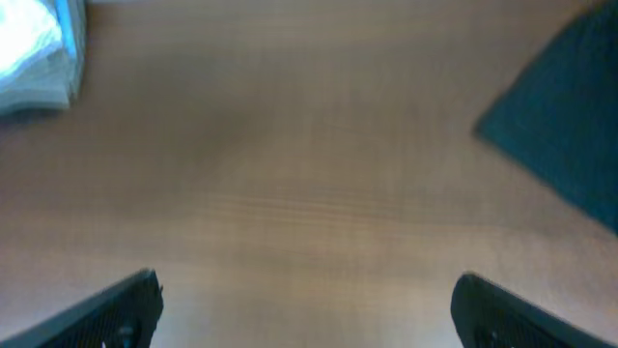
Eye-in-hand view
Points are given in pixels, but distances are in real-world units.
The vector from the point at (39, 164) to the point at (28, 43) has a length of 7.5 inches.
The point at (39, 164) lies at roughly 18.8 inches from the camera.
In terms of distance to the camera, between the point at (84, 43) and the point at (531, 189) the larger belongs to the point at (84, 43).
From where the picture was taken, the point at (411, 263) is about 14.2 inches away.
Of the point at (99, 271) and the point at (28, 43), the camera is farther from the point at (28, 43).
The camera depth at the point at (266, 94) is 17.8 inches.
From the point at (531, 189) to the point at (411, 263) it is 6.5 inches.
